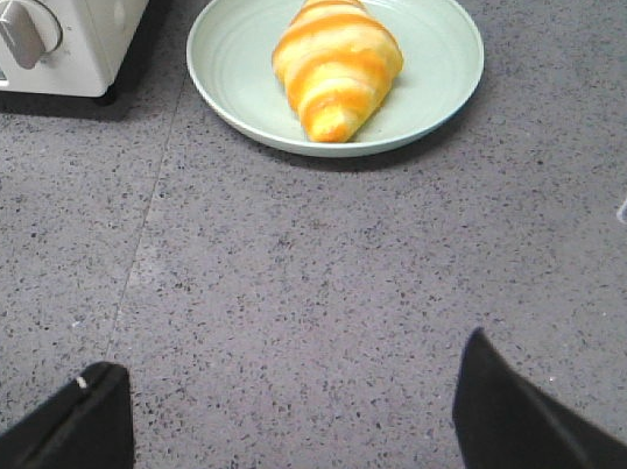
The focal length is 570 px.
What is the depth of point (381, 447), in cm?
26.1
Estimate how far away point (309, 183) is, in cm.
35.2
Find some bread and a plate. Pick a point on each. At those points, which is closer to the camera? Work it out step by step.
Bread: pixel (337, 61), depth ≈ 34.7 cm
Plate: pixel (237, 32), depth ≈ 42.0 cm
Comparison: 34.7 < 42.0
Answer: bread
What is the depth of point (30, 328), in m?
0.300
